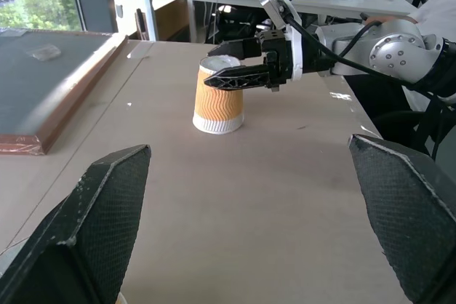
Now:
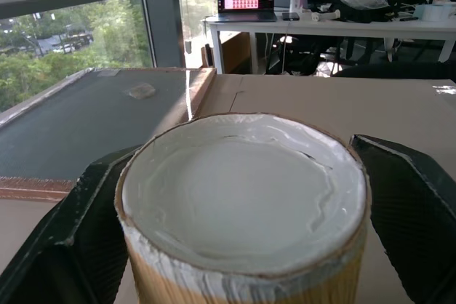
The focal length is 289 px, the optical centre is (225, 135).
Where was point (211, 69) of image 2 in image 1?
[120, 34]
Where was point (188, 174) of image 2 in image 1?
out of view
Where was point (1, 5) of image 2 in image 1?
out of view
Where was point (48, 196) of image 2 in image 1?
out of view
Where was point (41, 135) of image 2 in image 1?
out of view
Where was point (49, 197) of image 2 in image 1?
out of view
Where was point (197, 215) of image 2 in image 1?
out of view
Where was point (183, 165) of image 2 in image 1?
out of view
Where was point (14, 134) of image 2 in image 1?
out of view
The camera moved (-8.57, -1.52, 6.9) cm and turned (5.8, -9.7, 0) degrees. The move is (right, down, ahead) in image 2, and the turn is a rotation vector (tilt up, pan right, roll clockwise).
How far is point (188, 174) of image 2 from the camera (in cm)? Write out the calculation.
Match in image 1: out of view, so can't triangulate
Depth by eye ~ 7.2 cm
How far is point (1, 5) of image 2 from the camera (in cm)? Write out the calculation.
Match in image 1: out of view, so can't triangulate
Depth by eye ~ 59.0 cm
